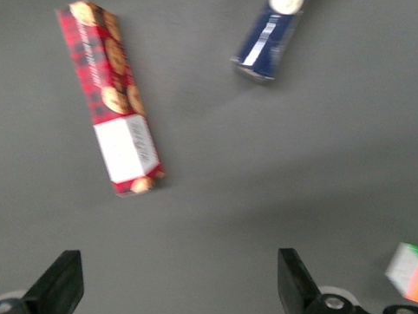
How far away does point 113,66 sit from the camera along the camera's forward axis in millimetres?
421

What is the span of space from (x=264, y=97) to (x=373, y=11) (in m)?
0.182

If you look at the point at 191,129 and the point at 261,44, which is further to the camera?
the point at 191,129

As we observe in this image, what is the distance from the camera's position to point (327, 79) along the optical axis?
461 mm

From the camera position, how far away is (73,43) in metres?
0.401

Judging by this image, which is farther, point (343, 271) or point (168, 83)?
point (343, 271)

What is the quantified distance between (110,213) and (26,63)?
0.255 metres

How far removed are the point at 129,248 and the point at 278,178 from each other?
251 millimetres

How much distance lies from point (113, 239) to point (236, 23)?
36.8 cm

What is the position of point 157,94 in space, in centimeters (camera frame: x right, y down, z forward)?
(-7.4, -8.9, 47.8)

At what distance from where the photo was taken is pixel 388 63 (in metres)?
0.453

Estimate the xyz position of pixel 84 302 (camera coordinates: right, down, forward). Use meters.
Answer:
(-0.199, 0.232, 0.541)

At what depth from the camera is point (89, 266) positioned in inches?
20.83

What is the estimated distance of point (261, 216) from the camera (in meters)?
0.498

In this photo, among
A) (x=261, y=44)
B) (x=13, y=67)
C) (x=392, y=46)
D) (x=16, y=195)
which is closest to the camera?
(x=261, y=44)

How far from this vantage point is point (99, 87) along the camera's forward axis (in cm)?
40.5

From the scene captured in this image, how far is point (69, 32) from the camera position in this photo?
0.399m
